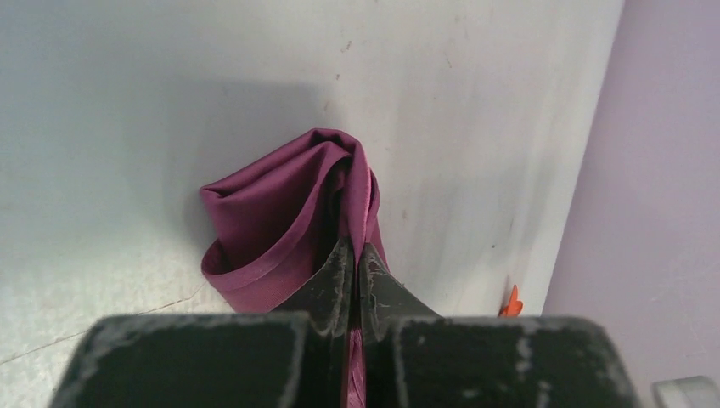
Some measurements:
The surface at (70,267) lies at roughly 11.3 centimetres from the camera.
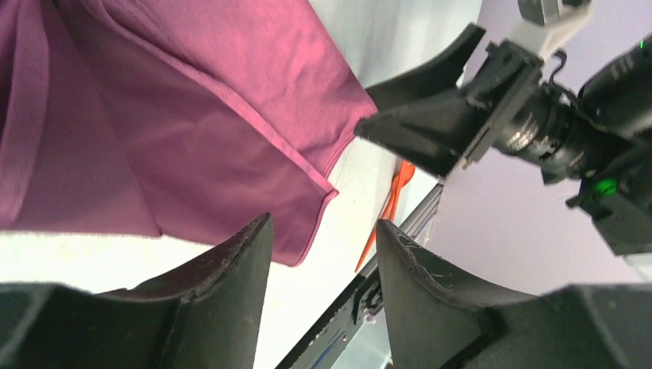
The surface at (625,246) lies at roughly 26.0 centimetres from the camera.
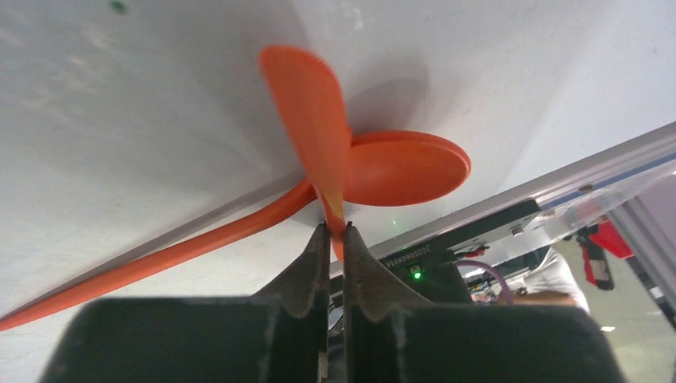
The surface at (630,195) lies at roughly 39.9 centimetres from the camera.
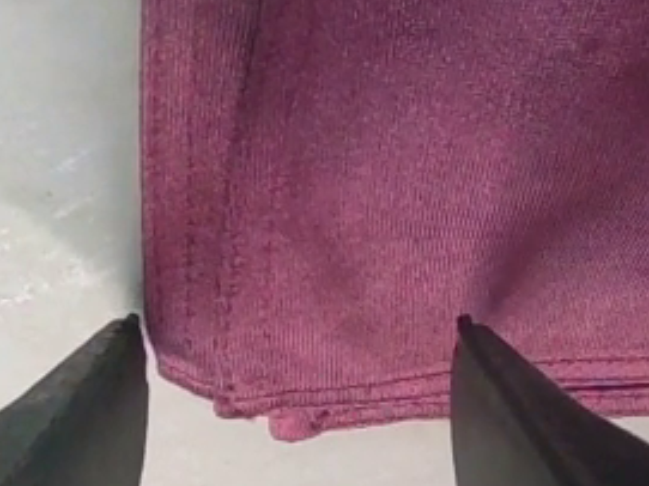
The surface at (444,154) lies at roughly 13.0 centimetres from the camera.
